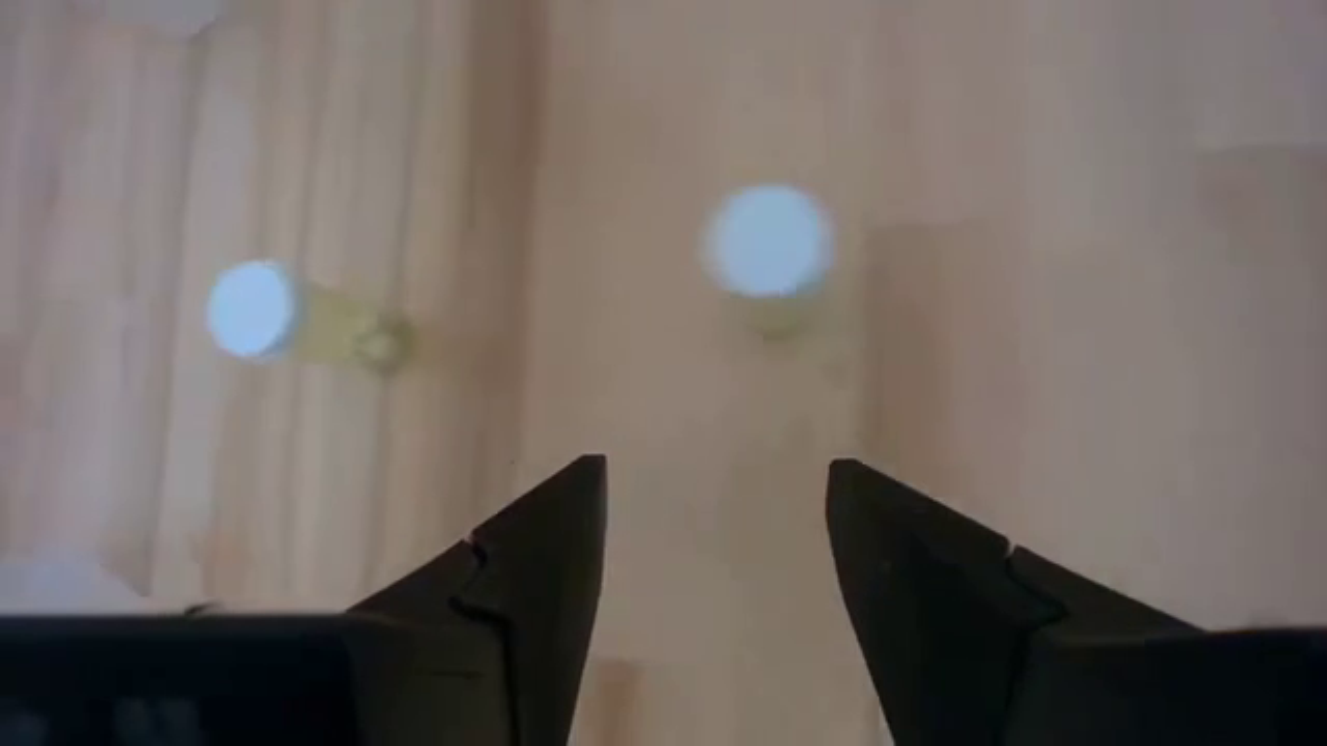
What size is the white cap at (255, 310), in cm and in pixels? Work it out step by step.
True size ≈ 2.7 cm
Opposite edges: (255, 262), (255, 359)
Apparent size = 359 - 262 = 97 px
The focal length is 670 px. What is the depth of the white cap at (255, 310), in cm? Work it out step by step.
Distance = focal length × true size / apparent size = 670 × 2.7 / 97 = 18.6 cm
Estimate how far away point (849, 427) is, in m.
0.206
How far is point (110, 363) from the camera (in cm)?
25.8
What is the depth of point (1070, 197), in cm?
20.2
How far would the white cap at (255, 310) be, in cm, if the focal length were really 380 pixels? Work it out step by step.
Distance = focal length × true size / apparent size = 380 × 2.7 / 97 = 10.6 cm
